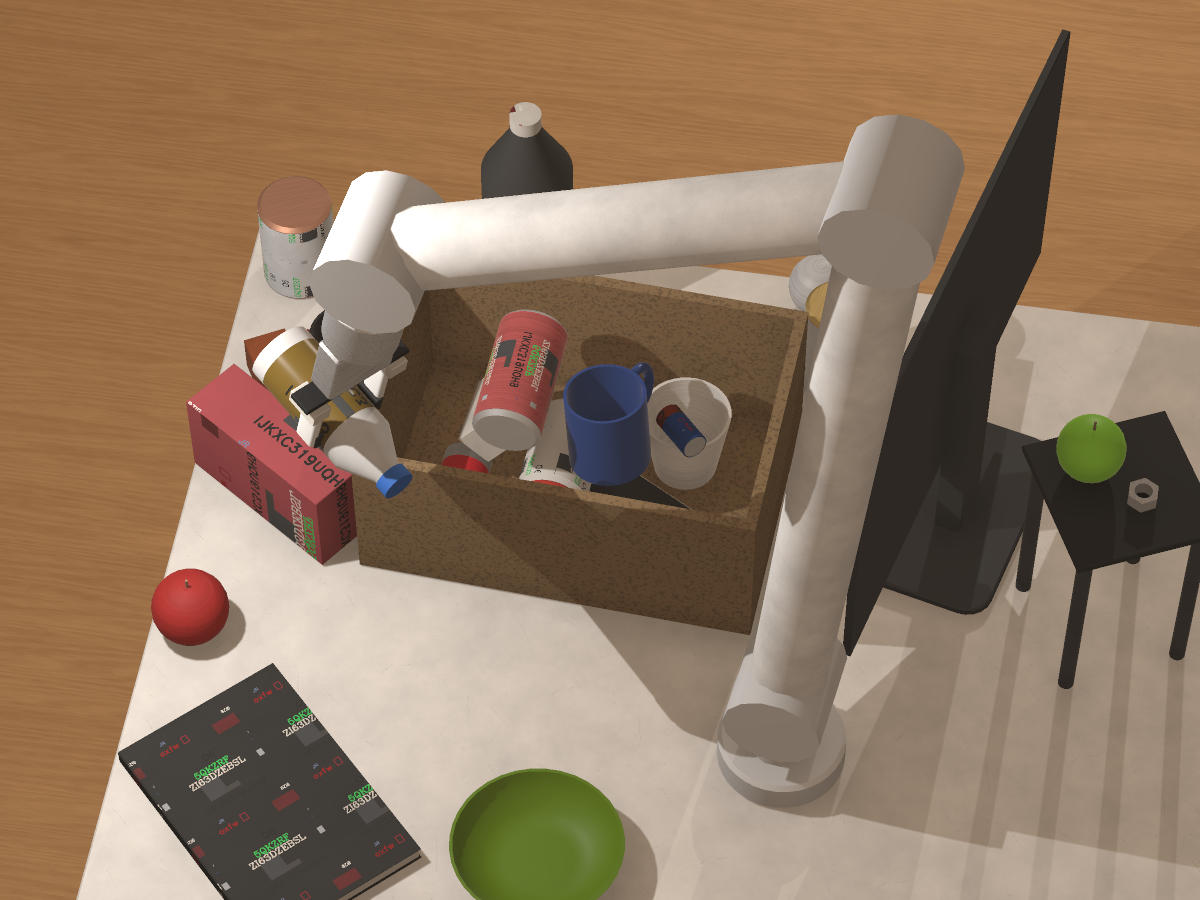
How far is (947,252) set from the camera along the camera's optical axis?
4.990 metres

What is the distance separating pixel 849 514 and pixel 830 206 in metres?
0.397

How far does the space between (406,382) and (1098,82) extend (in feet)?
5.337

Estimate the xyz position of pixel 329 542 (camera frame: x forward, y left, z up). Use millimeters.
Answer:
(3789, 257, -88)

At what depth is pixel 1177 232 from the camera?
5.008m

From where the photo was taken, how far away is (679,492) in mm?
3851

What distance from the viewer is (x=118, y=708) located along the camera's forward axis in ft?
15.057

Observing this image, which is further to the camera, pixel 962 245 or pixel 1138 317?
pixel 1138 317

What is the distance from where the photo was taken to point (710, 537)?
364.3cm

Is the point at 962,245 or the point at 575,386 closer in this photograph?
the point at 962,245

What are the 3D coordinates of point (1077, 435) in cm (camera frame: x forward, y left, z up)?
(356.7, -42.7, 1.3)

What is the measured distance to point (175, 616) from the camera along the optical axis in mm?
3706

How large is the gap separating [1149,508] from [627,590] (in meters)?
0.501

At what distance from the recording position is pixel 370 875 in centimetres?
358.6

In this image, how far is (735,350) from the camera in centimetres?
382.4

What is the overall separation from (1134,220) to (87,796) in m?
1.513
